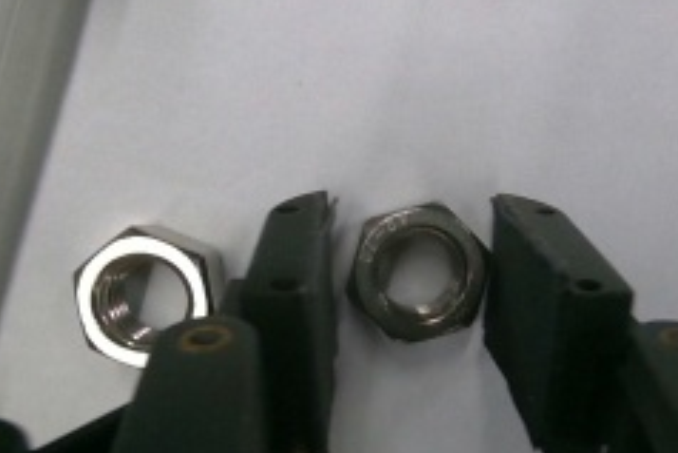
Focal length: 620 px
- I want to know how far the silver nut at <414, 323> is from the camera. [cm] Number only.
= 9.5
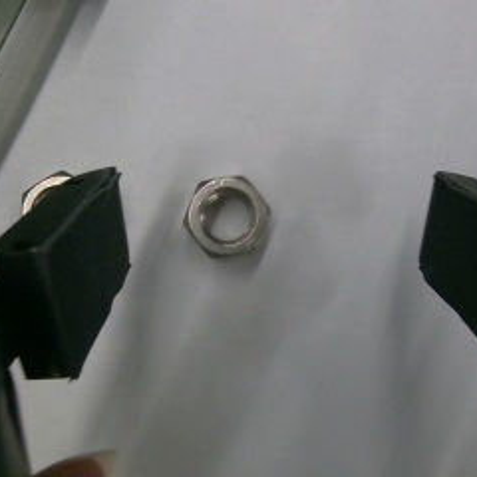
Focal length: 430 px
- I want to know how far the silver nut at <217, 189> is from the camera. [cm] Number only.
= 11.3
